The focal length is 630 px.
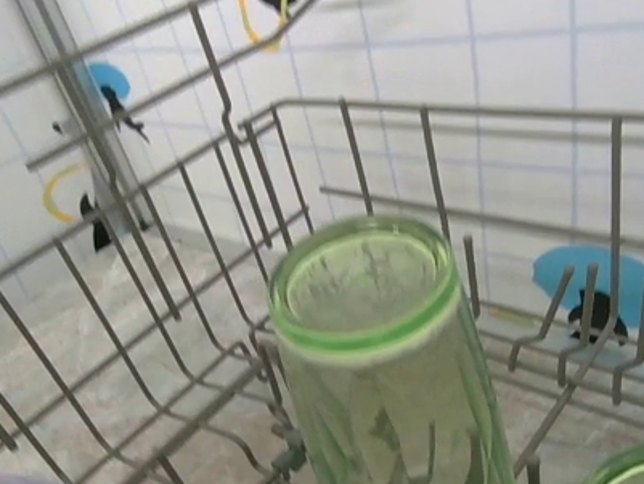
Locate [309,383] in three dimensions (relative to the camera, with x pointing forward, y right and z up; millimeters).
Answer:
(193, -4, -44)

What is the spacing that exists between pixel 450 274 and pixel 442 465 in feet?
0.219

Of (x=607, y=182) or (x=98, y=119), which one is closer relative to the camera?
(x=607, y=182)

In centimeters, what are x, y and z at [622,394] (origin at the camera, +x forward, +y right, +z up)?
(35.2, 17.4, -8.8)

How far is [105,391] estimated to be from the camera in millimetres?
490

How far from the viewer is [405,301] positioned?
0.185 meters

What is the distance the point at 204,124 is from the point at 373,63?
229 millimetres

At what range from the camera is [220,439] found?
0.406m

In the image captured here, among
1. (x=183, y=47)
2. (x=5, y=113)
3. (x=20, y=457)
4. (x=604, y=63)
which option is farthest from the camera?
(x=5, y=113)

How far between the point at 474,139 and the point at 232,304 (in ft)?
0.838

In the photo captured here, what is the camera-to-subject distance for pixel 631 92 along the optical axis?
332 millimetres

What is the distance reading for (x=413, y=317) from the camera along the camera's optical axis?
17.9 centimetres

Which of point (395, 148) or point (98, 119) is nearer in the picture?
point (395, 148)

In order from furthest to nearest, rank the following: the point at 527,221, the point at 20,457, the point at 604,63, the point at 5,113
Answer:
the point at 5,113 → the point at 20,457 → the point at 527,221 → the point at 604,63

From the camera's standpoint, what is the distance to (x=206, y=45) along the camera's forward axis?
1.247 feet

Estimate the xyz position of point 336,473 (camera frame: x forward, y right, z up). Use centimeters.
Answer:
(21.7, 0.5, -8.2)

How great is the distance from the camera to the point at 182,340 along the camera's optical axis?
0.524 meters

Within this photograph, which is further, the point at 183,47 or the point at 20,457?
the point at 183,47

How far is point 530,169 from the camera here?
1.302 ft

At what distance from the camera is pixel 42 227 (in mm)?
731

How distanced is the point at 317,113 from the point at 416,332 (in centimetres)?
35.0

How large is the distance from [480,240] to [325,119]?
0.153 metres

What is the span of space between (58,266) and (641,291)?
2.061 ft
